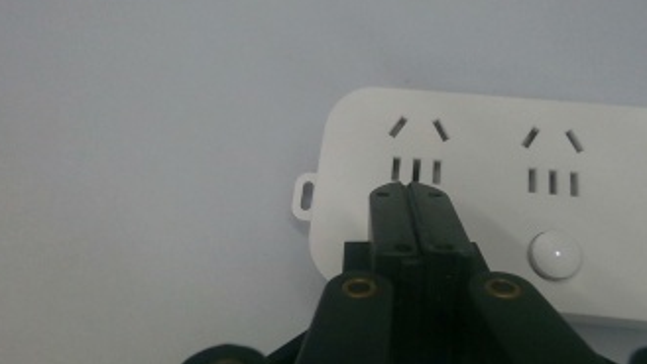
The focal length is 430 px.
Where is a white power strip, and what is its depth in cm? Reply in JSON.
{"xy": [612, 197], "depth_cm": 12.9}
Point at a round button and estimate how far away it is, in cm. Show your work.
Position in the image: (555, 254)
Endpoints: (529, 254), (581, 254)
Span in the image = 581 − 529 = 52 px
Actual span ≈ 1.5 cm
Distance = focal length × actual span ÷ span in the image = 430 × 1.5 ÷ 52 = 12.4 cm
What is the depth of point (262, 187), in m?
0.17
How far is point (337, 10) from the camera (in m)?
0.19
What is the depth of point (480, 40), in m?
0.18
